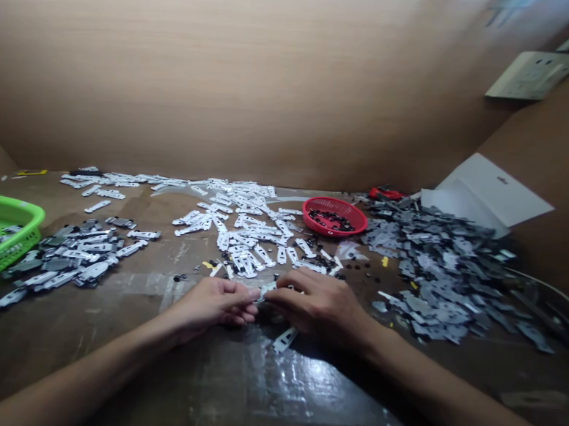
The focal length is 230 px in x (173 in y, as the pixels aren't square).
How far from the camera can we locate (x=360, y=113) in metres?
0.521

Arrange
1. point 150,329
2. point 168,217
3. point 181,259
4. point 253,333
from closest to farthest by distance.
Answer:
point 150,329 → point 253,333 → point 181,259 → point 168,217

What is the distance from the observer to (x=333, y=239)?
535 millimetres

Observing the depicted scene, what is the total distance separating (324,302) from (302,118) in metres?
0.474

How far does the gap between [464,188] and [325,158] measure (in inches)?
13.72

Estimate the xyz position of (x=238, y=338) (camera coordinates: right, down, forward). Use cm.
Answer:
(-6.5, 22.5, 32.8)

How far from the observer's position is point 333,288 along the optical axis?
0.315 m

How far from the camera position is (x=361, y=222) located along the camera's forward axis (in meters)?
0.558

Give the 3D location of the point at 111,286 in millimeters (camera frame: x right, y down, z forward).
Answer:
(-275, 157, 336)

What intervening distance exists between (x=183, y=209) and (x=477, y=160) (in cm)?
71.1

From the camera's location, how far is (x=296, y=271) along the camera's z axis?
0.325 metres

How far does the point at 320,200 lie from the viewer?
0.619 m

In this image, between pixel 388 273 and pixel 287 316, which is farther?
pixel 388 273

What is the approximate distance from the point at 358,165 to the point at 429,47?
31.7 cm

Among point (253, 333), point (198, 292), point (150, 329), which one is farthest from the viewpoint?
point (253, 333)

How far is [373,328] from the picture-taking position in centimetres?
31.3

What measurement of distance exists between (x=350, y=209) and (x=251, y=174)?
28.3 cm

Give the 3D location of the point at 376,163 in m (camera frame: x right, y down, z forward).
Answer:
(0.234, -0.174, 0.650)

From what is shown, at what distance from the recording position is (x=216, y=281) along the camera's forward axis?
0.332 meters

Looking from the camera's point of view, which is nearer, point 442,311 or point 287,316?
point 287,316

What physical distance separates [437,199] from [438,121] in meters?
0.268

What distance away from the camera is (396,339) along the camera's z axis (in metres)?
0.318

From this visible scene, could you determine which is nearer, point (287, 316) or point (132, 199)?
point (287, 316)
